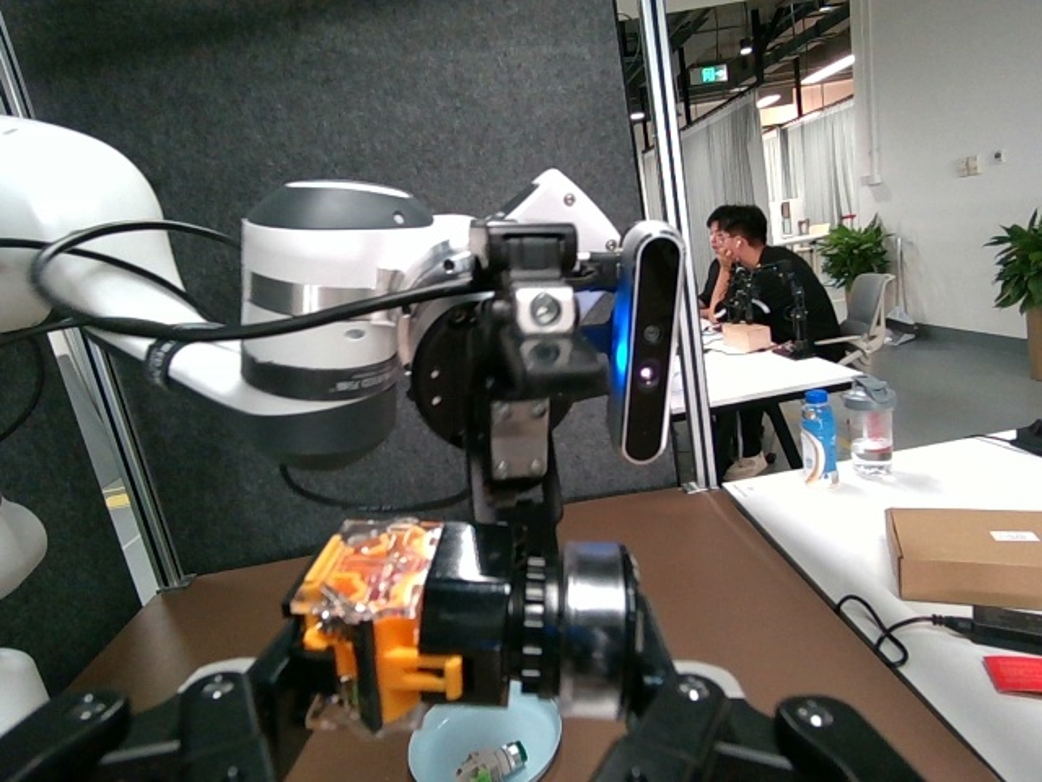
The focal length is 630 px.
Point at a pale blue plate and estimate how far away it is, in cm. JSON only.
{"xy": [453, 732], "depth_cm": 75.7}
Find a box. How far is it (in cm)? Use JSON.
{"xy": [979, 557], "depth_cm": 85.1}
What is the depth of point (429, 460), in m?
1.348
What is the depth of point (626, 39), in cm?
125.7
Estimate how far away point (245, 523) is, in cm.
135.0
